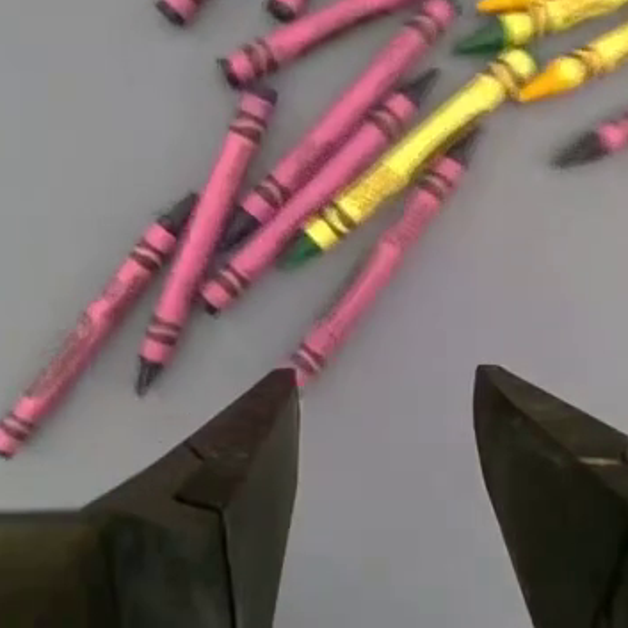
- With x increasing rightward in the image, would sorting the list [the yellow crayon at (497, 84), the purple-pink crayon at (258, 96)] by descending x leave it unchanged?
- Yes.
- If the yellow crayon at (497, 84) and the pink crayon at (386, 123) traded places in a tray, with the pink crayon at (386, 123) moving to where the yellow crayon at (497, 84) is, which way in the image would the pink crayon at (386, 123) move, left or right?
- Right.
- If you scanned the image starting at its right edge, which would you reach last, the pink crayon at (386, 123) or the purple-pink crayon at (258, 96)?
- The purple-pink crayon.
